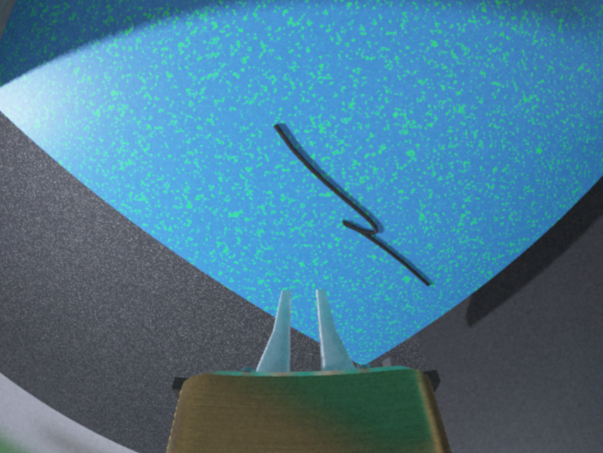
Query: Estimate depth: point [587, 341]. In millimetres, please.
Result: 422 mm
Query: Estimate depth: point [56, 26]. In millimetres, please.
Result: 235 mm
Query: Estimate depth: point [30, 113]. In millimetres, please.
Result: 285 mm
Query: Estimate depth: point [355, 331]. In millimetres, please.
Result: 462 mm
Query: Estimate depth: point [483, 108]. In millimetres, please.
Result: 290 mm
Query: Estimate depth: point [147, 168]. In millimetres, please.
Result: 329 mm
